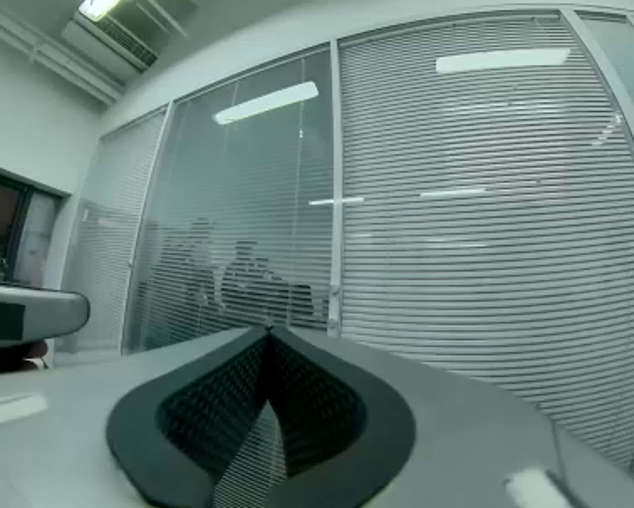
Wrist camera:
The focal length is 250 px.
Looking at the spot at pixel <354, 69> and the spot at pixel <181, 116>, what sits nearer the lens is the spot at pixel <354, 69>.
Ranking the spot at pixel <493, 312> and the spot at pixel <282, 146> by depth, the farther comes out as the spot at pixel <282, 146>.
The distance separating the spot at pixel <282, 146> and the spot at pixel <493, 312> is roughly 1.00 m.
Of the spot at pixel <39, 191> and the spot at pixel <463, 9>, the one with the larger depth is the spot at pixel <39, 191>.
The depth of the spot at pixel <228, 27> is 1.38 m.
